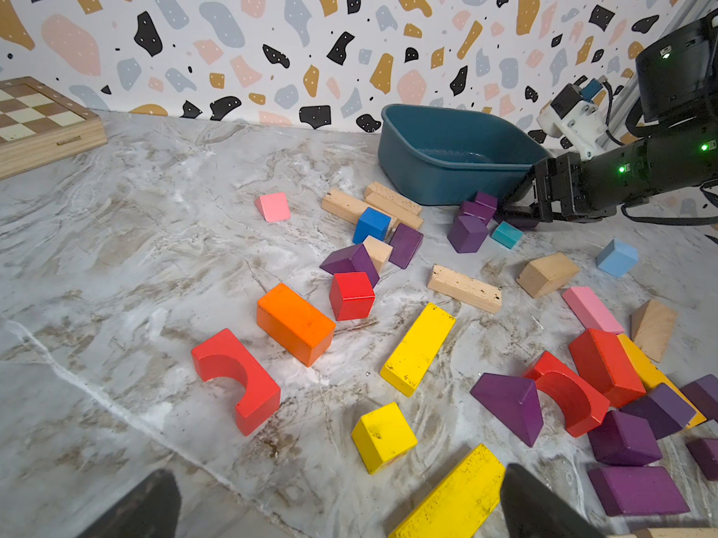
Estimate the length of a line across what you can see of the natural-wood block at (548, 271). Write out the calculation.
Actual span ≈ 6.1 cm
Edges: (527, 293), (564, 256)
Span in pixels = √((564 − 527)² + (293 − 256)²) = 52 px
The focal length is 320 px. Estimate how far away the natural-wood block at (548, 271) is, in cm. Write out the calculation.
Depth = focal length × actual span ÷ span in pixels = 320 × 6.1 ÷ 52 = 37.5 cm
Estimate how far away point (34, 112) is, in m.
0.336
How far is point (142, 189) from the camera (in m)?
0.334
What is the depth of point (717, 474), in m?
0.254
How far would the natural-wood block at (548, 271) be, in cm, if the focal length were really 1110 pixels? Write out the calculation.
Depth = focal length × actual span ÷ span in pixels = 1110 × 6.1 ÷ 52 = 130.2 cm
